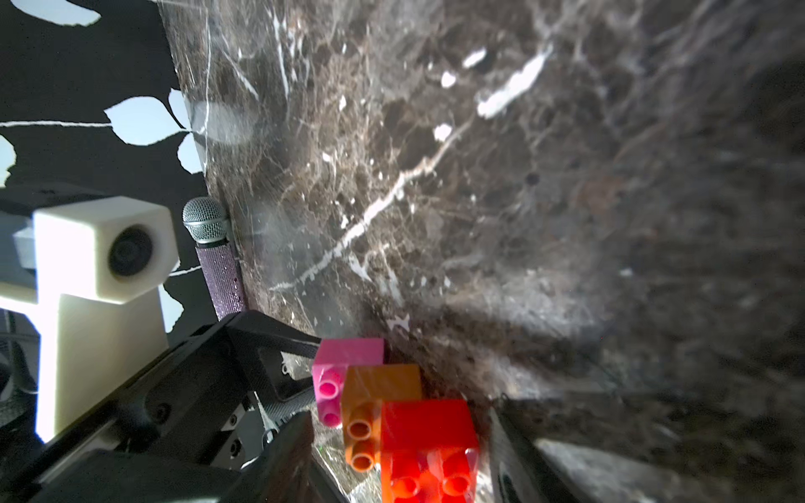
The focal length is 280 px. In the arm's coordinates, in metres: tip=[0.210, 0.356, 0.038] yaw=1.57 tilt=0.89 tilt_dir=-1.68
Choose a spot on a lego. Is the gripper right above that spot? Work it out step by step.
Lego: at (384, 383)
Spot straight below the gripper: (400, 419)
Offset right in the image: about -0.019 m
Offset up in the image: about -0.003 m
Image right, in the arm's axes = (cos(yaw), sin(yaw)) = (cos(1.57), sin(1.57)) = (0.001, 1.000)
Image up, in the arm's axes = (-sin(yaw), cos(yaw)) = (-1.000, 0.001)
Move = offset right * image right + offset up * image up = -0.019 * (0.001, 1.000) + (-0.003) * (-1.000, 0.001) = (0.003, -0.019) m
Target = tip + move = (0.210, 0.356) + (0.003, -0.019) = (0.213, 0.337) m
Length of the move = sqrt(0.003^2 + (-0.019)^2) = 0.019 m
Lined up (within 0.02 m)? 0.019 < 0.02, so yes
